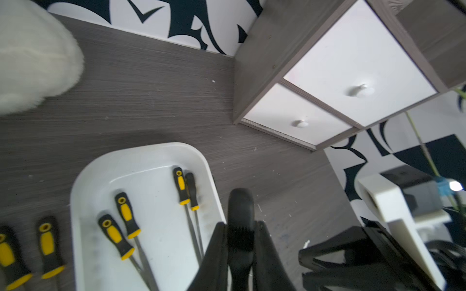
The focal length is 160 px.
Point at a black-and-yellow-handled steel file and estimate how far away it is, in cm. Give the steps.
Position in the image: (123, 204)
Edges: (120, 193), (135, 236)
Size in pixels = sqrt((135 - 120)^2 + (236 - 193)^2) = 46 px
Physical size ≈ 6.1 cm
Distance from the camera = focal length * physical size / size in pixels = 160 * 6.1 / 46 = 21.2 cm
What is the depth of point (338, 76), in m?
0.30
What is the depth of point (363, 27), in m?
0.23
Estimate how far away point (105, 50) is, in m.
0.33
